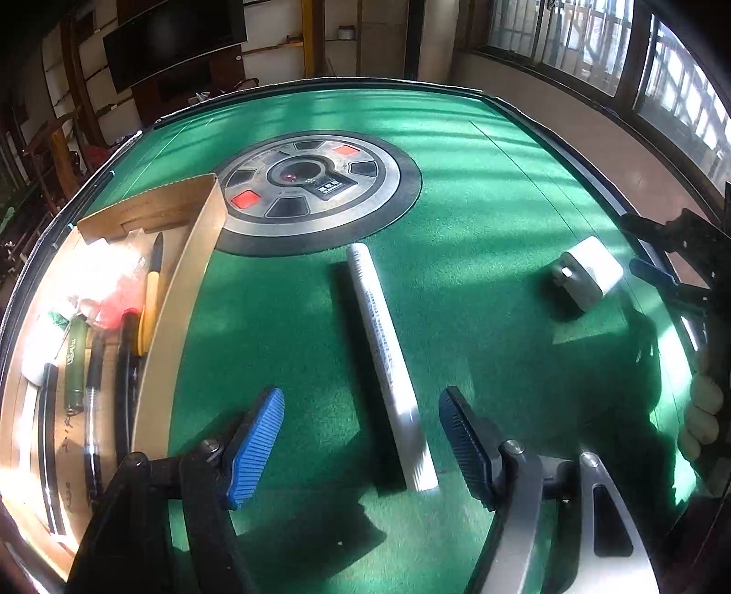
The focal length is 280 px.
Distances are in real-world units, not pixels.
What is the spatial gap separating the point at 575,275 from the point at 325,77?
0.650 metres

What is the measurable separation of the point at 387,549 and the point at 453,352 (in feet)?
0.362

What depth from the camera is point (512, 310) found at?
6.53 inches

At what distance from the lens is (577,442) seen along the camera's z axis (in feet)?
0.388

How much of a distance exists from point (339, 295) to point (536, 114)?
4.981 ft

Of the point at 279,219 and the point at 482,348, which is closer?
the point at 482,348

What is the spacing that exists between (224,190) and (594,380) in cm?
35.1

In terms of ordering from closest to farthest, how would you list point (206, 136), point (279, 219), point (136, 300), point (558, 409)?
point (558, 409)
point (136, 300)
point (279, 219)
point (206, 136)

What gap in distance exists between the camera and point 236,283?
17.5 centimetres

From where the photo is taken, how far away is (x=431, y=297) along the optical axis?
0.558 ft

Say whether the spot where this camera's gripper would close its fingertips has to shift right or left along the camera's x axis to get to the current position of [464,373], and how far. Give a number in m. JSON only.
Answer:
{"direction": "right", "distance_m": 0.057}

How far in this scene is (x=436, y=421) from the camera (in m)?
0.131

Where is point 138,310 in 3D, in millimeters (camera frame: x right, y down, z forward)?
(-151, -4, 146)

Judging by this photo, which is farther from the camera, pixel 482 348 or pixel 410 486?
pixel 482 348

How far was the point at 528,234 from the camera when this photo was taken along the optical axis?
208 mm

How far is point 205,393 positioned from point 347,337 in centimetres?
8.7

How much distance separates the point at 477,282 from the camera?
17.7cm

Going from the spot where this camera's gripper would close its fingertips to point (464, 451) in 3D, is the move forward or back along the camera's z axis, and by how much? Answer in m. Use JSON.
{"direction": "back", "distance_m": 0.046}

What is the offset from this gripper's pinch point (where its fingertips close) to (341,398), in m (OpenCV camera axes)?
(-0.010, 0.007, 0.007)

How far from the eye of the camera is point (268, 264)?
18.3 centimetres

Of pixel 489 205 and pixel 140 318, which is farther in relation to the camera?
pixel 489 205

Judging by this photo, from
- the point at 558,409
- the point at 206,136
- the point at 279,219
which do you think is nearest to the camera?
the point at 558,409

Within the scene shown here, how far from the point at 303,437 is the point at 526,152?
45.4 centimetres

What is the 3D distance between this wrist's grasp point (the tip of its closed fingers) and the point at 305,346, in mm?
41

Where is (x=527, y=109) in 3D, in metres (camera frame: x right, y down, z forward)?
(0.856, -1.062, 0.961)

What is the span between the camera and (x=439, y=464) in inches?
4.69

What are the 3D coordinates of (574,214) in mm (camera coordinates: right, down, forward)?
(242, -115, 235)
